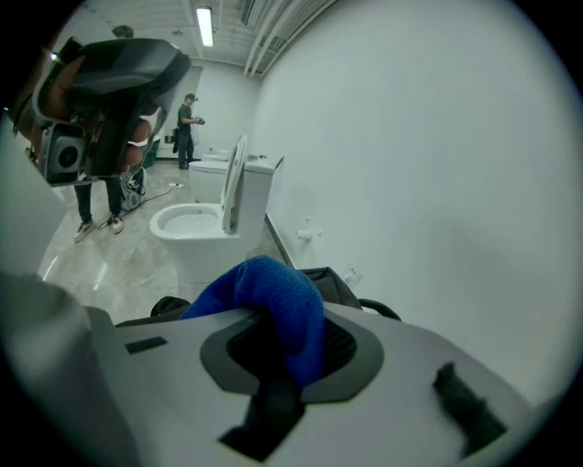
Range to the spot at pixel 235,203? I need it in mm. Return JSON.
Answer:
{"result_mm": 674}
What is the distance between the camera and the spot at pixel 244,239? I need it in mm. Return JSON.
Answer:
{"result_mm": 795}
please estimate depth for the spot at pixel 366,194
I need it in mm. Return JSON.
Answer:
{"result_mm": 481}
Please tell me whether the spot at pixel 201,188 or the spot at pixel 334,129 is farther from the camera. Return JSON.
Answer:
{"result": "spot at pixel 201,188"}
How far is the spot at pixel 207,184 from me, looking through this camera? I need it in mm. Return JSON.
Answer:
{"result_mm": 1340}
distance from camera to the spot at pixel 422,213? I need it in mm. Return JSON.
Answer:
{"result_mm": 303}
